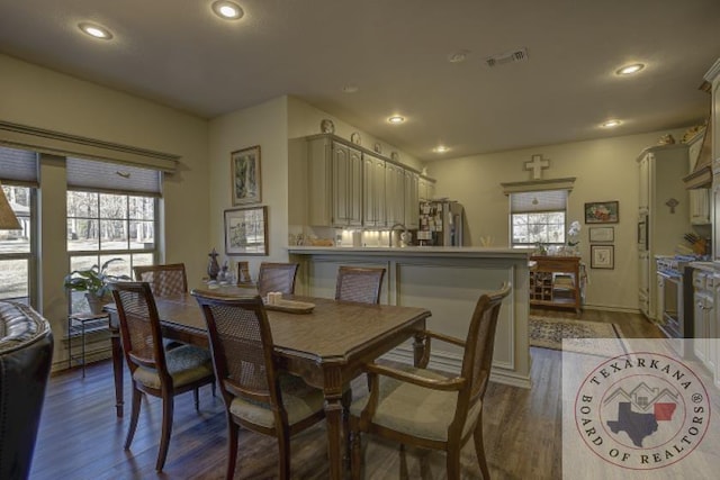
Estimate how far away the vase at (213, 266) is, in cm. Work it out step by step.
Endpoints: (213, 248), (213, 280)
Real size ≈ 33.8 cm
Size in pixels = 280 − 248 = 32 px
Focal length ≈ 350 px
Depth = focal length × real size ÷ size in pixels = 350 × 33.8 ÷ 32 = 369.7 cm
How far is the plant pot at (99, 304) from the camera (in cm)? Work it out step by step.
Endpoints: (86, 298), (111, 299)
Real size ≈ 23.9 cm
Size in pixels = √((111 − 86)² + (299 − 298)²) = 25 px
Depth = focal length × real size ÷ size in pixels = 350 × 23.9 ÷ 25 = 334.6 cm
